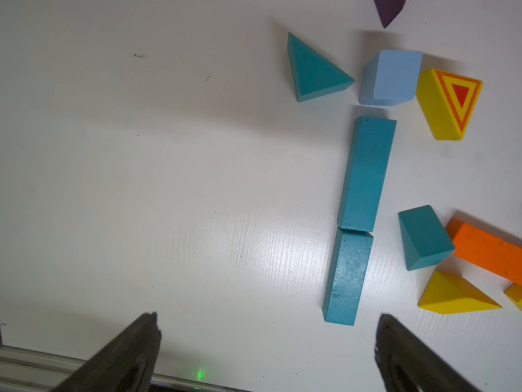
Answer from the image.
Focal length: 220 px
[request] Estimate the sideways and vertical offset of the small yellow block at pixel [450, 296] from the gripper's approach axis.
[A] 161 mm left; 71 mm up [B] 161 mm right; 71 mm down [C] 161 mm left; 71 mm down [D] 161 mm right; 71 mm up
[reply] B
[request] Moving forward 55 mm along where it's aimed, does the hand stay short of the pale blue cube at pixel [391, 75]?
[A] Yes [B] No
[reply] A
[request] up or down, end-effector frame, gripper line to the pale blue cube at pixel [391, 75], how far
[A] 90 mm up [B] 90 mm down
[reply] A
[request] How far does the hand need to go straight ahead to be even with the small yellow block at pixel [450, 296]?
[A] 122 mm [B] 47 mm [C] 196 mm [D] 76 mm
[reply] D
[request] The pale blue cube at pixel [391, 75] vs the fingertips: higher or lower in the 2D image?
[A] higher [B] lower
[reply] A
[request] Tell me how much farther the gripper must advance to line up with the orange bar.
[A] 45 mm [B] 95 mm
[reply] B
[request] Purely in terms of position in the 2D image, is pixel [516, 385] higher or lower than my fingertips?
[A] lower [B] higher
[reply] A
